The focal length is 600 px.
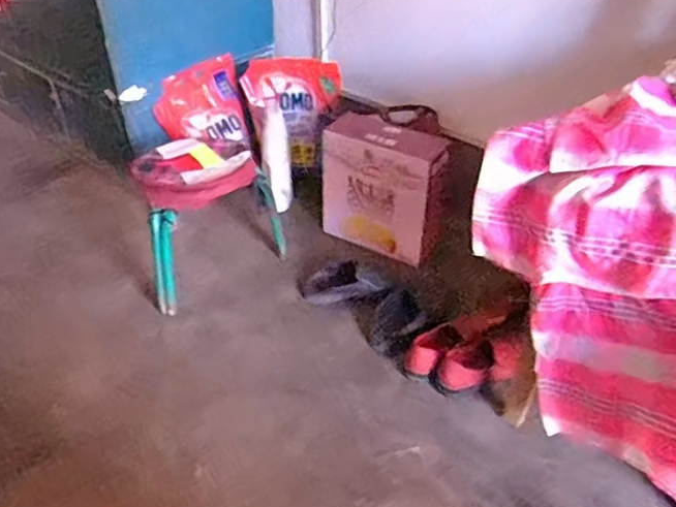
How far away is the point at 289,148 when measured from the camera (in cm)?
169.7

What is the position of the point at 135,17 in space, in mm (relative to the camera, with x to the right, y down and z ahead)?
(-516, -604, 1528)

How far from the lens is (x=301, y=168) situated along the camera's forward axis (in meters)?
1.736

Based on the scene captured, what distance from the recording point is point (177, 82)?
165.3cm

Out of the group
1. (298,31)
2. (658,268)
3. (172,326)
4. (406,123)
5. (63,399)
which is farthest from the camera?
(298,31)

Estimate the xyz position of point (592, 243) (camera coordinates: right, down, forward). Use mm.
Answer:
(363, -15, 862)

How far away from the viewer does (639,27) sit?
117.2 centimetres

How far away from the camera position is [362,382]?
1228mm

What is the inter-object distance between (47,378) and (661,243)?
1.162 m

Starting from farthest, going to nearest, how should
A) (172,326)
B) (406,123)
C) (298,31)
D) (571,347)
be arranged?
1. (298,31)
2. (406,123)
3. (172,326)
4. (571,347)

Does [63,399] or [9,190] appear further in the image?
[9,190]

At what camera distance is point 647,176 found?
0.799 m

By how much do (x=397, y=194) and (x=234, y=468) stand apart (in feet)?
2.298

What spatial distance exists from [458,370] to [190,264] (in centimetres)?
68.8

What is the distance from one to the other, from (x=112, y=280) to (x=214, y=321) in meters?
0.263

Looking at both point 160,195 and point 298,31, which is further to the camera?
point 298,31

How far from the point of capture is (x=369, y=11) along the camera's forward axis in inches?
63.94

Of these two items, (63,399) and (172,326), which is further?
(172,326)

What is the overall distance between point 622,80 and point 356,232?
0.705m

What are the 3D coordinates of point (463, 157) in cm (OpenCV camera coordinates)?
(31.5, -24.1, 151.1)

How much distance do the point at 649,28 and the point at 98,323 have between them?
51.16 inches

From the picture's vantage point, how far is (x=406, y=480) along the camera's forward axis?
1.055m

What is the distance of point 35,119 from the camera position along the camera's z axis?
1.882 meters
